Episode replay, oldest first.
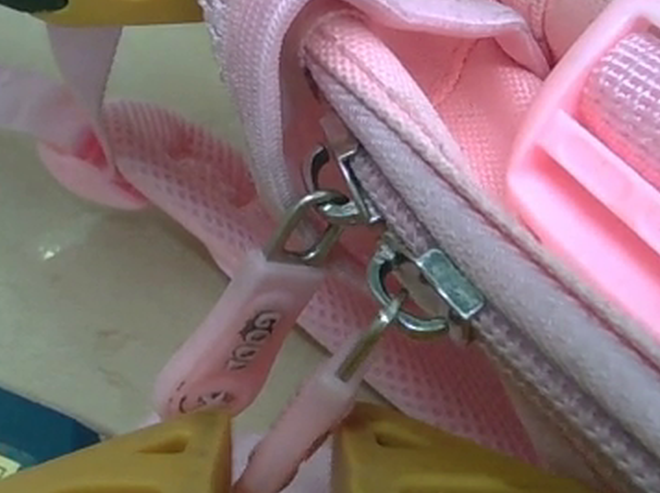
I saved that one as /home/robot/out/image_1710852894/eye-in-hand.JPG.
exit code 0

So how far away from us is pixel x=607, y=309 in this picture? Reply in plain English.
The distance between the lens and pixel x=607, y=309 is 6.6 cm.
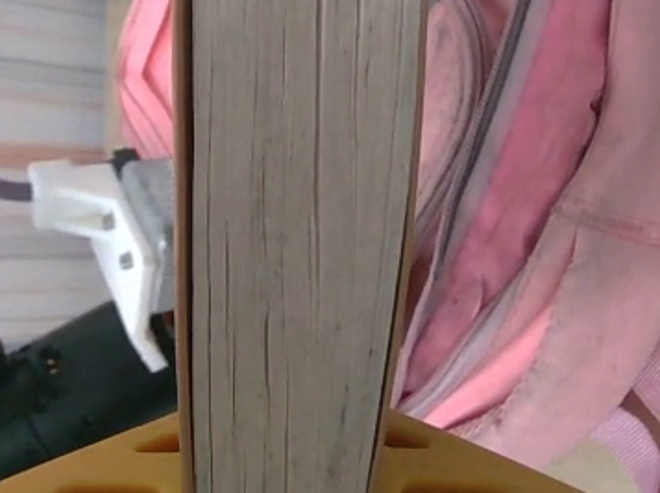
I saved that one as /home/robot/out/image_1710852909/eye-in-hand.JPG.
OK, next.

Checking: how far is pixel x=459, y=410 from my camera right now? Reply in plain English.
The scene depth at pixel x=459, y=410 is 29.7 cm.
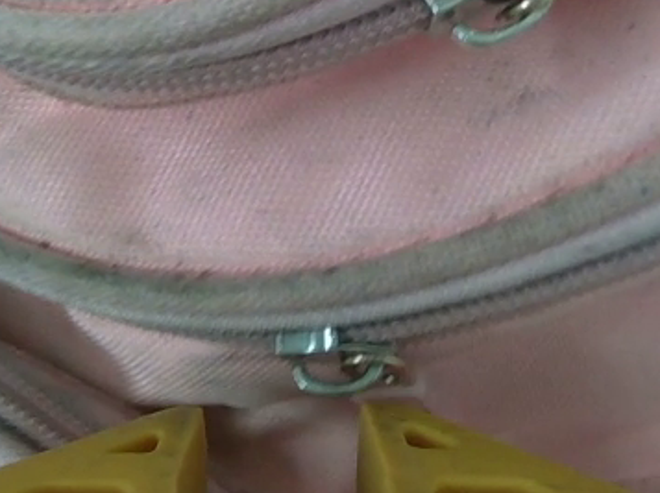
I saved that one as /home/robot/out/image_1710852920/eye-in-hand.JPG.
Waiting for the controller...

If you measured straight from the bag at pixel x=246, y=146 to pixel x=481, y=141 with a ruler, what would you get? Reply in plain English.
A straight line from the bag at pixel x=246, y=146 to pixel x=481, y=141 would be 2.9 cm long.
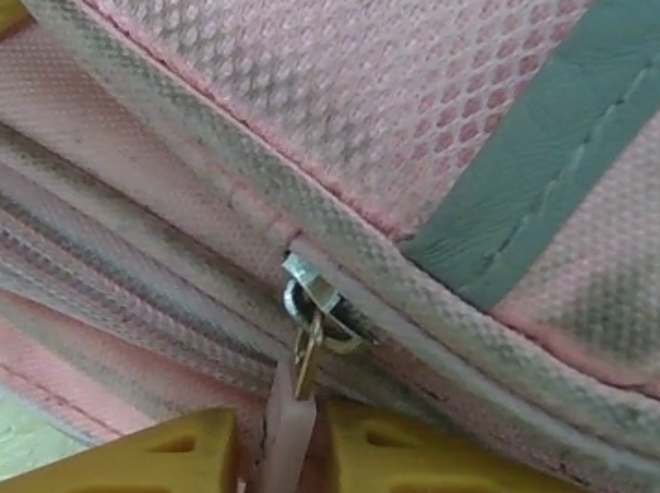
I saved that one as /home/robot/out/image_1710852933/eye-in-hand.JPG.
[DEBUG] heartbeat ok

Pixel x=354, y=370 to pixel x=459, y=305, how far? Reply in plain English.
The distance from pixel x=354, y=370 to pixel x=459, y=305 is 2.1 cm.
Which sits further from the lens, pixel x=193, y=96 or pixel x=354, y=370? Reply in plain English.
Between pixel x=354, y=370 and pixel x=193, y=96, the one lying at greater depth is pixel x=354, y=370.
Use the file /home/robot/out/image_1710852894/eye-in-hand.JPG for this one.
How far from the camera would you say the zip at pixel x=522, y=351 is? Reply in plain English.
The z-distance from the camera to the zip at pixel x=522, y=351 is 7.0 cm.
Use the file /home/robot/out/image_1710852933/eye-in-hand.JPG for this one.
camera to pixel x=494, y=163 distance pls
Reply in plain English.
The distance between the lens and pixel x=494, y=163 is 6.7 cm.
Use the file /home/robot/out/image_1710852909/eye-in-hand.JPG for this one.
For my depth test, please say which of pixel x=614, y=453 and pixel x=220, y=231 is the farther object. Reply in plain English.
In terms of distance to the camera, between pixel x=614, y=453 and pixel x=220, y=231 the larger belongs to pixel x=614, y=453.
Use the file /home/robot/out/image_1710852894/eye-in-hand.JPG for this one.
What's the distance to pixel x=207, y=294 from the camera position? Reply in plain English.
Looking through the camera, pixel x=207, y=294 is about 23.2 cm away.
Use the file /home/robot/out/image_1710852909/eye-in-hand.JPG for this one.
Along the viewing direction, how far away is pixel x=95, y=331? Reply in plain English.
Pixel x=95, y=331 appears at a camera distance of 28.7 cm.
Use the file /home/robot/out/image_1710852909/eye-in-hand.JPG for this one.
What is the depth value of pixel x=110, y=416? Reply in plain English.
The camera's distance to pixel x=110, y=416 comes out to 28.0 cm.
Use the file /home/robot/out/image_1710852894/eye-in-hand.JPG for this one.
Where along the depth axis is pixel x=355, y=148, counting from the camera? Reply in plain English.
The picture puts pixel x=355, y=148 at a depth of 7.8 cm.
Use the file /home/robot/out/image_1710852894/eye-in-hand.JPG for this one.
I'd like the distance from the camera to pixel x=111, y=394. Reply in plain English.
Pixel x=111, y=394 lies at roughly 19.7 cm from the camera.
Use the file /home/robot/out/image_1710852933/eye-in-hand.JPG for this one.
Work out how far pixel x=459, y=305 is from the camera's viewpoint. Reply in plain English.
Pixel x=459, y=305 is at a depth of 7.2 cm.
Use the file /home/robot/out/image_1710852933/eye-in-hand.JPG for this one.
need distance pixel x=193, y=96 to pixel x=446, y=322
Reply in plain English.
Going straight from pixel x=193, y=96 to pixel x=446, y=322 covers 3.3 cm.
